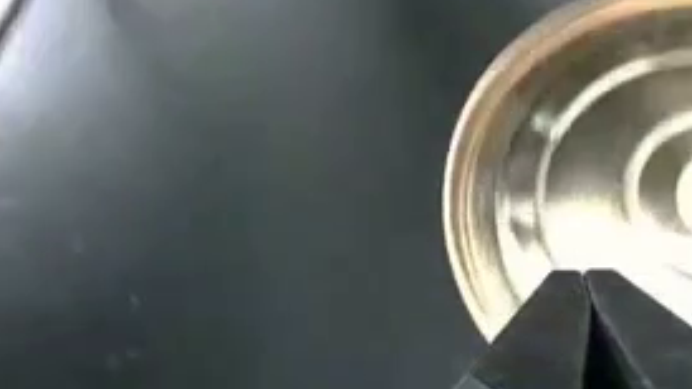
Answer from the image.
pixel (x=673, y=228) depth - 11.7 cm
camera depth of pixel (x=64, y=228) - 21.3 cm
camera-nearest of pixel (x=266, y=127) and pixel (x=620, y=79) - Pixel (x=620, y=79)
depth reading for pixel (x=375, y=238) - 18.5 cm
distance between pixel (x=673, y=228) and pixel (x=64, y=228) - 14.9 cm
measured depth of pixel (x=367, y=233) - 18.7 cm
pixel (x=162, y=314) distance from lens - 19.2 cm
